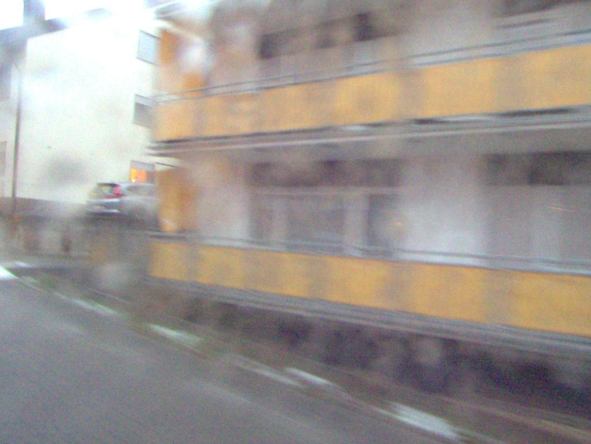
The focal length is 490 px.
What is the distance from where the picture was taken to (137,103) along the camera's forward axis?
22.3m

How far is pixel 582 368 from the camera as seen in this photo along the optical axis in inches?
278

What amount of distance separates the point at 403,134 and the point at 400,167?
1.64 metres

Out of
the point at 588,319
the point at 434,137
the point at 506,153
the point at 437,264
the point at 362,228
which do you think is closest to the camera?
the point at 588,319

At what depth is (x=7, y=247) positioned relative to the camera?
43.7 feet

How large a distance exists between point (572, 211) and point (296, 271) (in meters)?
4.56

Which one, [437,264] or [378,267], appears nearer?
[378,267]

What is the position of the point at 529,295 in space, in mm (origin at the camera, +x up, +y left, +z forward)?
(-928, -3087, 6141)

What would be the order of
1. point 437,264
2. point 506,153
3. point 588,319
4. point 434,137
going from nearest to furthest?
1. point 588,319
2. point 434,137
3. point 506,153
4. point 437,264

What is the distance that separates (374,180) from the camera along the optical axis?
9.25 metres

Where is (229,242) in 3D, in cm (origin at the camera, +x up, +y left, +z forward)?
(-47, 150, 1142)

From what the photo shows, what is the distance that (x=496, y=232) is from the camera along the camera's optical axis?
7966mm

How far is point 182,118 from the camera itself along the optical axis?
1019cm

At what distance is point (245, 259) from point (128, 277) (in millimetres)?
2893

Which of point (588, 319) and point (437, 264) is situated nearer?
point (588, 319)

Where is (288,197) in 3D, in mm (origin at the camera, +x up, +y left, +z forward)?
(521, 140, 10819)

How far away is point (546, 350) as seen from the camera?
19.7 ft

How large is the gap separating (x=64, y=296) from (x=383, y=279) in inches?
193

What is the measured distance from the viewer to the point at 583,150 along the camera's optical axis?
7134 millimetres

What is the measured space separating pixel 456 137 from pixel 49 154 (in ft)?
56.4

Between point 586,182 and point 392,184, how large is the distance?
10.7 ft

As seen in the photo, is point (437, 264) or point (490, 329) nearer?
point (490, 329)

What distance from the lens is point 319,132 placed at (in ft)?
26.9
